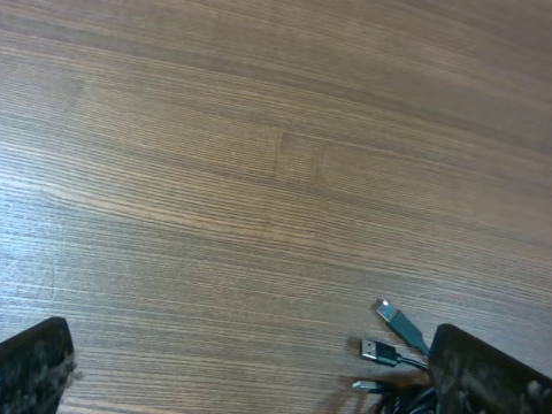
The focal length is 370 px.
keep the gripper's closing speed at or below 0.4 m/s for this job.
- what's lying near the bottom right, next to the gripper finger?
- some cables with usb plugs
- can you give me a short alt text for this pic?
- a gripper's two dark fingers over a wood grain surface, with a few usb cables by the right one.
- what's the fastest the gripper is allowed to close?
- it can close at up to 0.4 m/s.
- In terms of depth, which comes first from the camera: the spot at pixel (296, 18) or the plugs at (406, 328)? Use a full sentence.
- Of the plugs at (406, 328) and the spot at pixel (296, 18), the one nearer the lens is the plugs at (406, 328).
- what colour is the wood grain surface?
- brown
